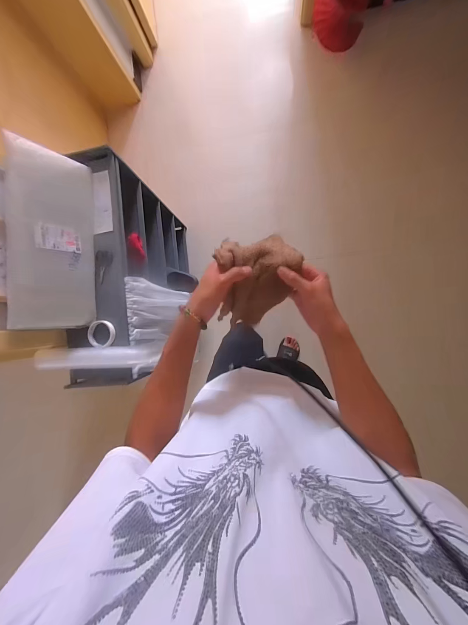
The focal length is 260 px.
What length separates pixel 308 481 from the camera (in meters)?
0.328

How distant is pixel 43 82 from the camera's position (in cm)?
131.4

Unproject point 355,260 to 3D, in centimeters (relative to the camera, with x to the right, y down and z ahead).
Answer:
(98.4, -42.2, 210.1)

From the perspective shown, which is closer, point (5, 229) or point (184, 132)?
point (5, 229)

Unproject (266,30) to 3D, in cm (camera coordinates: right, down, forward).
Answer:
(21.9, -187.9, 172.6)

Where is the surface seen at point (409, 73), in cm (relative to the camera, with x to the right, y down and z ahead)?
(107.9, -146.7, 159.0)

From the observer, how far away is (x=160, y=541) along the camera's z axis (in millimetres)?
236

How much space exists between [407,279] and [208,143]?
191.1 cm

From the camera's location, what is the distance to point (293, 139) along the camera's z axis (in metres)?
2.146

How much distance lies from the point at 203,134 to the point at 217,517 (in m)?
2.334

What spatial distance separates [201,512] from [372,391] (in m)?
0.311

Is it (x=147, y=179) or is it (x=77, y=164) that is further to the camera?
(x=147, y=179)

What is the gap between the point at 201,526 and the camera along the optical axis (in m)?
0.237

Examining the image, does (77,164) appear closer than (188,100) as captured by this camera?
Yes

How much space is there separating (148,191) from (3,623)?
129.3cm

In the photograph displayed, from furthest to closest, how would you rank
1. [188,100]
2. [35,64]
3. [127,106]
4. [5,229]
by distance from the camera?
[188,100] > [127,106] > [35,64] > [5,229]

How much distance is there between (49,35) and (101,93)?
12.14 inches

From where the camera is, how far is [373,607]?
185 mm

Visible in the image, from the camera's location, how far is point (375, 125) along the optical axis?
1.883 metres

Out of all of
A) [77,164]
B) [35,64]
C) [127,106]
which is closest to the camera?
[77,164]

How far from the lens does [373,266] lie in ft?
6.844

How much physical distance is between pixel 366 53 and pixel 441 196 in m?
1.015

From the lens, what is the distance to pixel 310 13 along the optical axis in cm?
158.5
